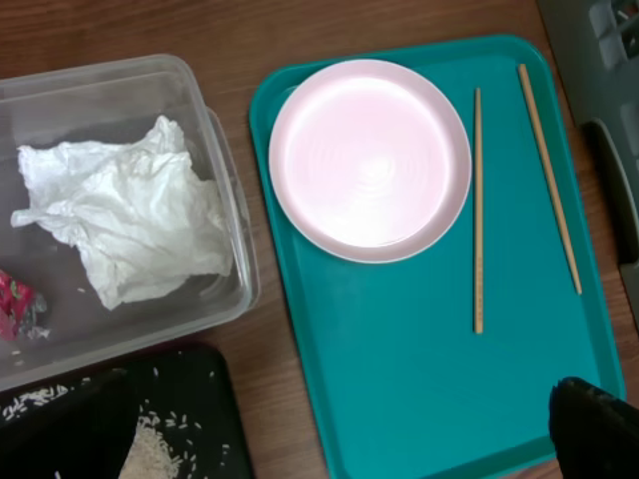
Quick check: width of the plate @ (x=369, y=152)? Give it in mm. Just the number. 187
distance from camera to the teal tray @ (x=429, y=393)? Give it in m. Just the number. 0.41
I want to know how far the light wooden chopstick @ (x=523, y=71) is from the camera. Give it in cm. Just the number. 44
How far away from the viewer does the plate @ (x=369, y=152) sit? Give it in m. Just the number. 0.41
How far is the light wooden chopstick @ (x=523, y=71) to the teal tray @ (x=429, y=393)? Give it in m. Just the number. 0.34
